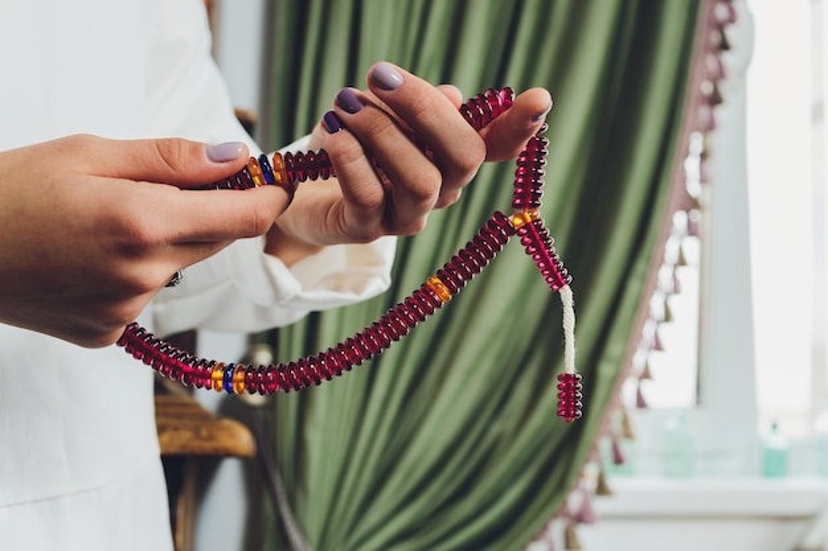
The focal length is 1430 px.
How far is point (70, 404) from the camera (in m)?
0.556
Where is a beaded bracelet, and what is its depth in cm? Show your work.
Location: (408, 305)
Endpoints: (142, 361), (542, 226)
Size in pixels = sqrt((542 - 142)**2 + (361 - 226)**2) = 422 px
Real size ~ 16.5 cm
Distance from the camera = focal length * real size / size in pixels = 1430 * 16.5 / 422 = 55.9 cm
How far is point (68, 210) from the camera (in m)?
0.441
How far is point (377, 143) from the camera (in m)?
0.487
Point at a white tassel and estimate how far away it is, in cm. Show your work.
Location: (569, 328)
Endpoints: (566, 286), (570, 371)
Size in pixels = sqrt((570 - 566)**2 + (371 - 286)**2) = 85 px
Real size ~ 3.4 cm
Distance from the camera = focal length * real size / size in pixels = 1430 * 3.4 / 85 = 57.2 cm
